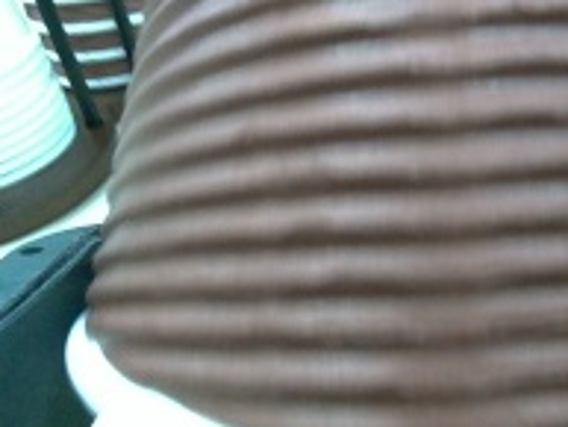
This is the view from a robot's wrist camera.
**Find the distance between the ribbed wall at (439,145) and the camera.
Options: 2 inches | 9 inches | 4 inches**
2 inches

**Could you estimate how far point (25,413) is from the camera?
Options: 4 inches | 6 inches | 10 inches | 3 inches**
3 inches

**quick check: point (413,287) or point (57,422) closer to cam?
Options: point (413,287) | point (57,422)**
point (413,287)

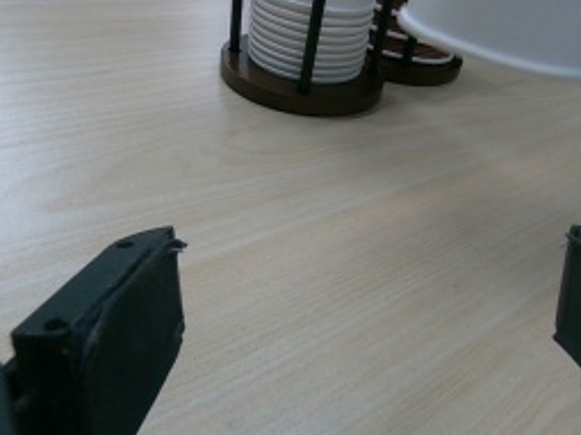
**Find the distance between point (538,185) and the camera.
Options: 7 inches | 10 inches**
10 inches

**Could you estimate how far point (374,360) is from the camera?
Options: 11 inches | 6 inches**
6 inches

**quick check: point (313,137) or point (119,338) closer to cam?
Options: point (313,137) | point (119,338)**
point (119,338)

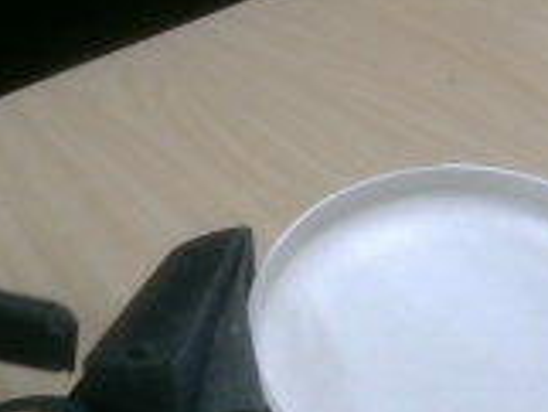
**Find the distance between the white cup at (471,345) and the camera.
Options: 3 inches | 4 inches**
3 inches

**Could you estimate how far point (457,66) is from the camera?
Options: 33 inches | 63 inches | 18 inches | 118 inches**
18 inches

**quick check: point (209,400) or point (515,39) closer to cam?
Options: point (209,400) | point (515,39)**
point (209,400)

